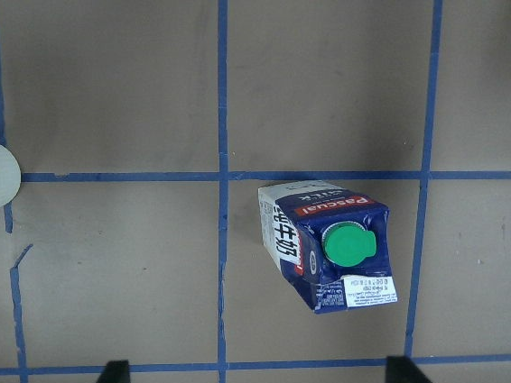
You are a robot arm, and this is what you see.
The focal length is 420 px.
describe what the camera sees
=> A dark blue and white milk carton with a green cap sits on a grey-brown surface marked with a blue grid, with part of a round white object at the left edge and dark gripper tips at the bottom.
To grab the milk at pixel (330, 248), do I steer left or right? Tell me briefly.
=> Right, I think.
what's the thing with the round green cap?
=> a Pascual milk carton
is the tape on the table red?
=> No, the tape is blue.
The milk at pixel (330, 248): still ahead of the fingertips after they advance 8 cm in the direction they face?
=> yes
